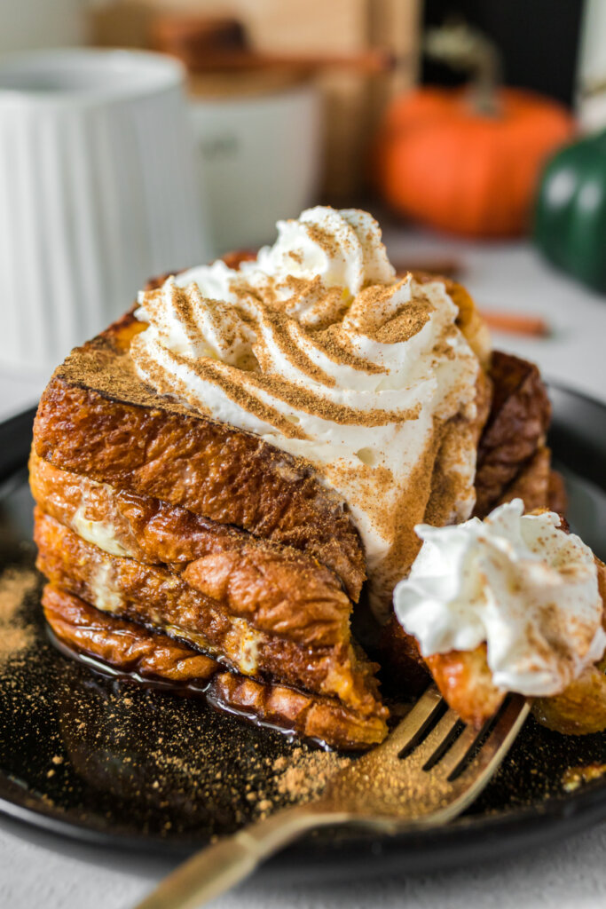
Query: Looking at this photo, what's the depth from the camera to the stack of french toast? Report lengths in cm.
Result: 27.7
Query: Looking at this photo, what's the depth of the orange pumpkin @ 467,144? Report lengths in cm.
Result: 56.1
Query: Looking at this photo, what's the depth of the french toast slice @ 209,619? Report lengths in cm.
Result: 28.6
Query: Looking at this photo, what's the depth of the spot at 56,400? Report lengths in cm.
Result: 28.3
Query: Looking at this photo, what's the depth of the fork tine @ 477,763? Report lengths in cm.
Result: 25.7
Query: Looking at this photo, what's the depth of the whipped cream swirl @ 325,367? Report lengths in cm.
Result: 29.0
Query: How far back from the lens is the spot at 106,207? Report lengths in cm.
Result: 43.2
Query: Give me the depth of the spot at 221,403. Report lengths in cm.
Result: 28.4
